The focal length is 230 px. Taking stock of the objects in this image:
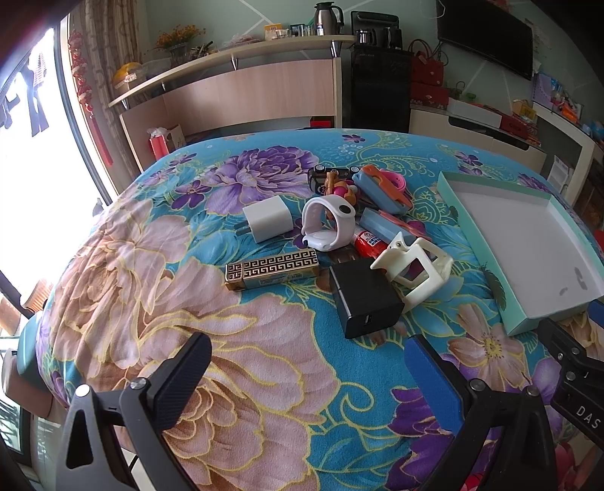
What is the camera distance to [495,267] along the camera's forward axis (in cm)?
15.7

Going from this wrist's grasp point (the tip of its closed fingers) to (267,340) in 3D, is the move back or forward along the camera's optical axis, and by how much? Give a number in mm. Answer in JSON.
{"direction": "forward", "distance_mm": 31}

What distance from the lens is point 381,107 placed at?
40.25 inches

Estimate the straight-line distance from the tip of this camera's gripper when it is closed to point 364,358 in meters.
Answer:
0.053

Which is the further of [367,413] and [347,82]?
[347,82]

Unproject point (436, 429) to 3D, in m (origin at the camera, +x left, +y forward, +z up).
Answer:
(-0.085, 0.106, -0.107)

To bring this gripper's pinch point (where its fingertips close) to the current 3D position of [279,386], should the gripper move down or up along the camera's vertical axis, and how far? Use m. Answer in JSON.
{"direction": "down", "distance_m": 0.046}

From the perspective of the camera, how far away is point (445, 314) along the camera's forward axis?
16.2 cm

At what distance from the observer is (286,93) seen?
3.746 feet

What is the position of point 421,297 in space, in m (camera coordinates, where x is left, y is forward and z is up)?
(-0.081, 0.148, -0.022)

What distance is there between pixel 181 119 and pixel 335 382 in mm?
1839

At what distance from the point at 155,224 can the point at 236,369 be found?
237 millimetres

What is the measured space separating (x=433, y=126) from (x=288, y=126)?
0.981 meters

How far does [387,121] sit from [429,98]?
1.369 ft

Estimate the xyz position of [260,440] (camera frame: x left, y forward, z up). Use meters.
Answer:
(0.029, 0.116, -0.111)

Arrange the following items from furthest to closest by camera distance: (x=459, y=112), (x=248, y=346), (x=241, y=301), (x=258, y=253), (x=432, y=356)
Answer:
(x=459, y=112) > (x=258, y=253) > (x=241, y=301) > (x=248, y=346) > (x=432, y=356)

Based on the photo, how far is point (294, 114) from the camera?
49.82 inches

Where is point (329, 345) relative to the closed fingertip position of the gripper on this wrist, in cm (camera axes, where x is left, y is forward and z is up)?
(-1.6, 2.7, -2.1)

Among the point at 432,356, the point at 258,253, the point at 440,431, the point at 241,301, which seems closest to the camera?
the point at 432,356

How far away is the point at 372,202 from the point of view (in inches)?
9.36

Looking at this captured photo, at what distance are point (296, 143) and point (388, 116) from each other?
3.356ft

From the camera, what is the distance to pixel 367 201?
0.240 meters

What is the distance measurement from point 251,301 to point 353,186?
0.157 metres

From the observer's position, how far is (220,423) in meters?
0.122

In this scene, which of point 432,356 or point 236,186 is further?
point 236,186

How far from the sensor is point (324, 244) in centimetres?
19.2

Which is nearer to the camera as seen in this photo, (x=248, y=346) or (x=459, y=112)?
(x=248, y=346)
